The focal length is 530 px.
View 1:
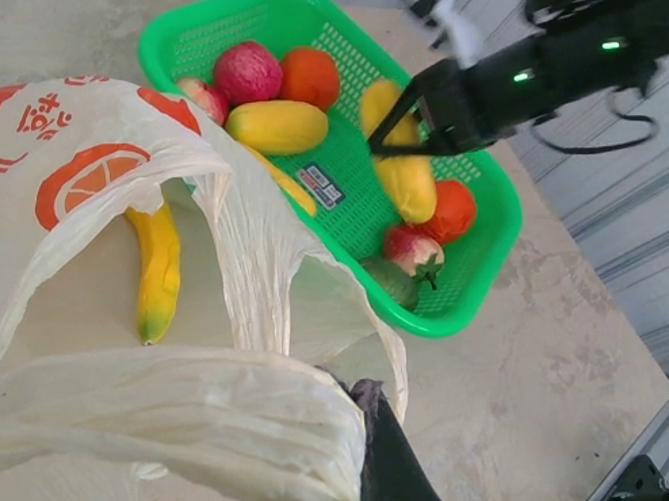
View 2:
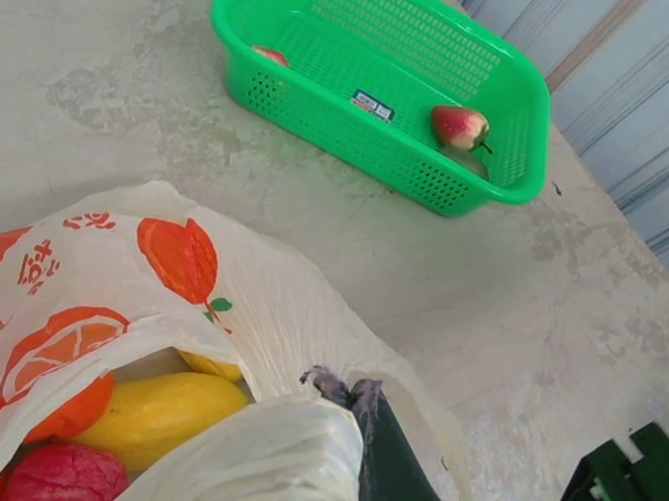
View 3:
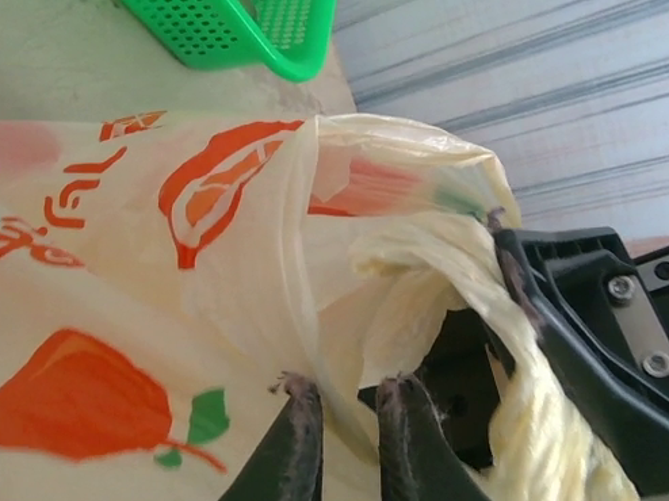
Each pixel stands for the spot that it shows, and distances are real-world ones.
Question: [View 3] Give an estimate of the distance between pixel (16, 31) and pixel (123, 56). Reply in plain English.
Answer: Close to 0.077 metres.

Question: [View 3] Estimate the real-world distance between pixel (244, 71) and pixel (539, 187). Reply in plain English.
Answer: Best guess: 0.431 metres.

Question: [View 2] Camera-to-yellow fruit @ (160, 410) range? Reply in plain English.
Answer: 0.338 metres or so.

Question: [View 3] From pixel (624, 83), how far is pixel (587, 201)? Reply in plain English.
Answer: Somewhere around 0.154 metres.

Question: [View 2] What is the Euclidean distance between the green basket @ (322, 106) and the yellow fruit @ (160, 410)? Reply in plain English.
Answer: It comes to 0.300 metres.

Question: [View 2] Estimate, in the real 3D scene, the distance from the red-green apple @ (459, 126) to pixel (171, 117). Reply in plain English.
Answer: Estimated: 0.323 metres.

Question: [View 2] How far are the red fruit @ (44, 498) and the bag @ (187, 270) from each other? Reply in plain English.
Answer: About 0.132 metres, straight-line.

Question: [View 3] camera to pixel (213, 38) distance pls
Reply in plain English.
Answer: Maybe 0.375 metres.

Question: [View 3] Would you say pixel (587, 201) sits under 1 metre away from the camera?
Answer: Yes

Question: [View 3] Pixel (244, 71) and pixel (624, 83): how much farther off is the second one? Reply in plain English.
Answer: Around 0.129 metres, I think.

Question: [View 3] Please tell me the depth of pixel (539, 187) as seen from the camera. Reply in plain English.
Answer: Estimated at 0.708 metres.

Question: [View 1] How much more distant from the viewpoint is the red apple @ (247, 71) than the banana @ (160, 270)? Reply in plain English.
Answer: Something like 0.107 metres.

